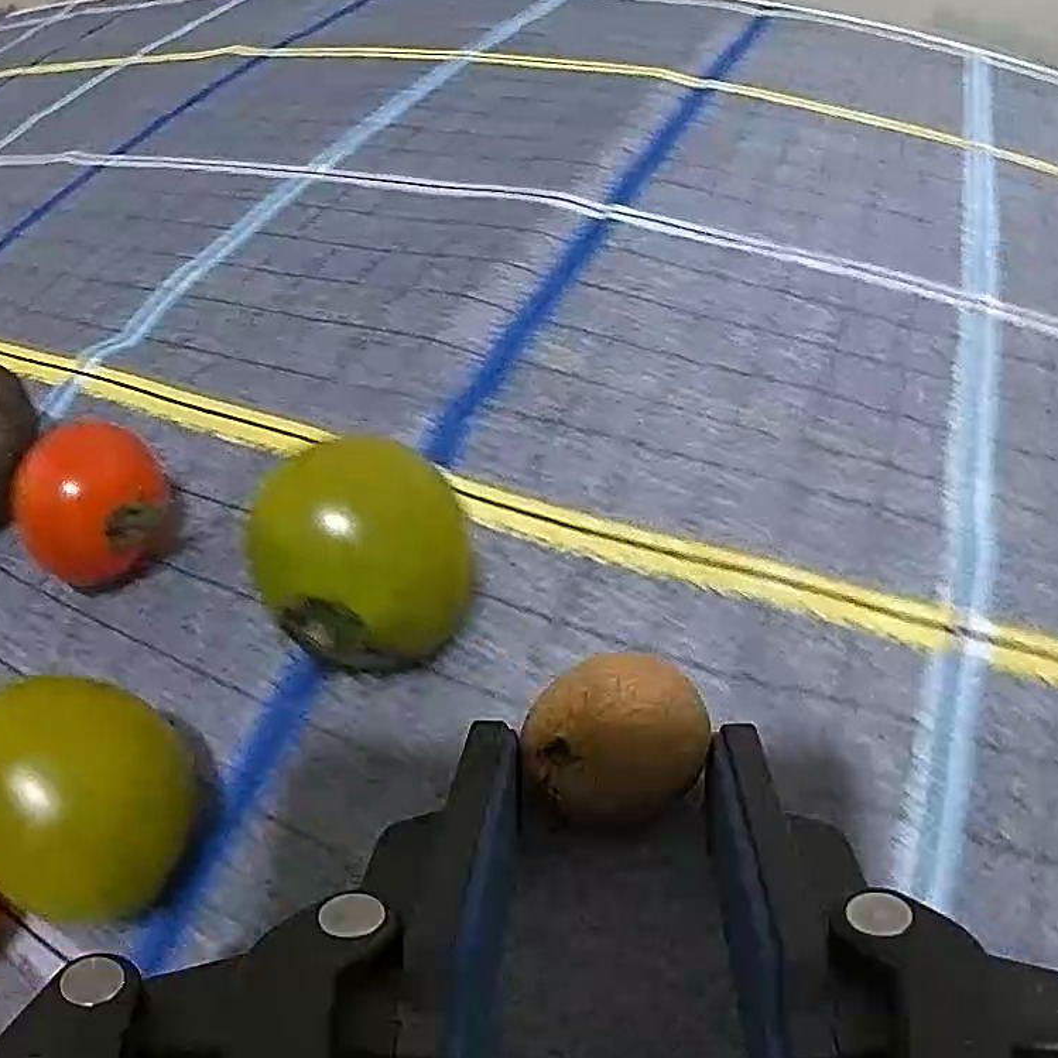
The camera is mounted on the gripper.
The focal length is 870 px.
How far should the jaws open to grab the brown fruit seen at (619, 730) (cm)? Edge to edge, the brown fruit seen at (619, 730) spans 2.5 centimeters.
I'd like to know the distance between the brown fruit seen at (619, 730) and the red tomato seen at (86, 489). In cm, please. The red tomato seen at (86, 489) lies at a distance from the brown fruit seen at (619, 730) of about 10.3 centimeters.
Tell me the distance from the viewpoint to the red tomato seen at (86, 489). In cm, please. The picture puts the red tomato seen at (86, 489) at a depth of 13.5 centimeters.
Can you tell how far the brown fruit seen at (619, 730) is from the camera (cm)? Looking through the camera, the brown fruit seen at (619, 730) is about 10.9 centimeters away.
